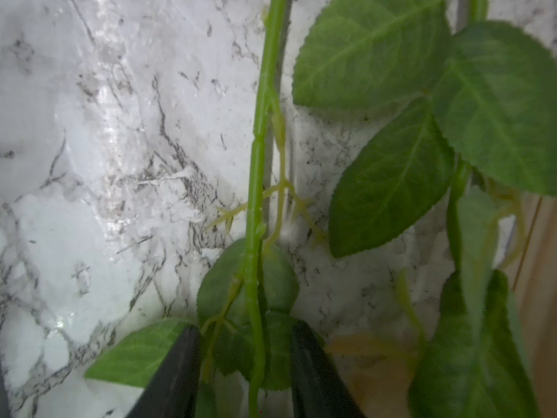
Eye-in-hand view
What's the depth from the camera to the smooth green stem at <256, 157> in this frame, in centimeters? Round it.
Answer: approximately 10 cm
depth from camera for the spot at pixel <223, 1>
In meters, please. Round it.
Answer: approximately 0.08 m
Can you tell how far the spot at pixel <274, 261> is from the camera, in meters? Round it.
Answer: approximately 0.10 m
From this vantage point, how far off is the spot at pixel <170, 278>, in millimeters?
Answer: approximately 103 mm
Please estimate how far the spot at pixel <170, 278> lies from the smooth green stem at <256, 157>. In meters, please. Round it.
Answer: approximately 0.06 m
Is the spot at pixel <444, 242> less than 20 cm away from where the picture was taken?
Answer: yes
